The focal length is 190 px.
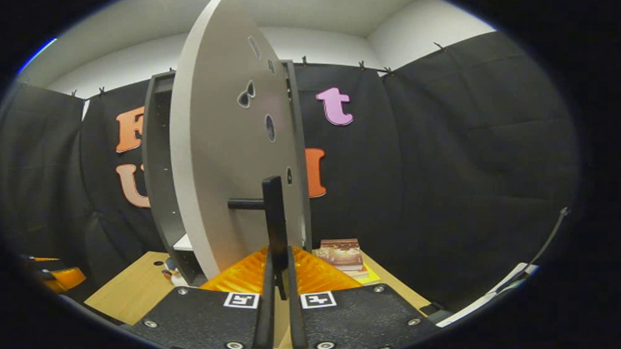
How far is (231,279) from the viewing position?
0.087m

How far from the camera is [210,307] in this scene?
0.166 feet

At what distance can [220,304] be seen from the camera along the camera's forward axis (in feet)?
0.179

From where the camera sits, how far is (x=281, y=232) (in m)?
0.123

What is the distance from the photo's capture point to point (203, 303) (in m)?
0.052

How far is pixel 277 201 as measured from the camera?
121 millimetres

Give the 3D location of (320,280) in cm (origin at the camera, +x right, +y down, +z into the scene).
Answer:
(0.9, 6.9, 9.3)

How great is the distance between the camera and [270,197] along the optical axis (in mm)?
118

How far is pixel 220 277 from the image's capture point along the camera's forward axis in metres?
0.087

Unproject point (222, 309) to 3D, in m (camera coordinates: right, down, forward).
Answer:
(-0.033, 0.065, 0.051)

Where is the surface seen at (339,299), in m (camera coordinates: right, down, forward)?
(0.016, 0.062, 0.065)

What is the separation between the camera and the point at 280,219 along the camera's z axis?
0.401ft
